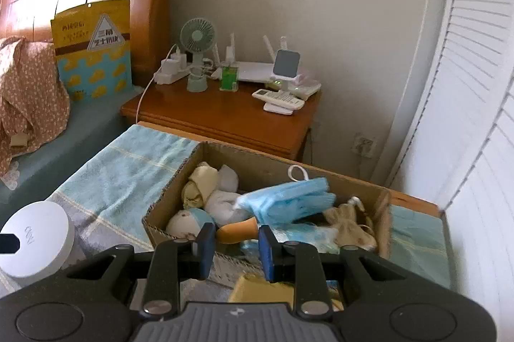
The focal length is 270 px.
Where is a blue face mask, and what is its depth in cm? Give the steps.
Pixel: (278, 205)
Edge pixels: (281, 184), (290, 223)
Size in the image = sqrt((290 - 281)^2 + (223 - 184)^2) = 40 px
Physical size ≈ 3.8 cm
Depth = focal length * physical size / size in the image = 270 * 3.8 / 40 = 25.6 cm
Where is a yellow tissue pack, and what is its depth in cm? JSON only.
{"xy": [90, 34], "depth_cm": 62.7}
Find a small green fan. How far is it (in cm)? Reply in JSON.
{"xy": [197, 35], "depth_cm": 66.2}
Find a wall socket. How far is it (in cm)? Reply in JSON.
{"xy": [364, 145], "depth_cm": 88.7}
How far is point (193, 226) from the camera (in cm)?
24.5
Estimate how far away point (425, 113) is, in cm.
63.2
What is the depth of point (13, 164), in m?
0.50
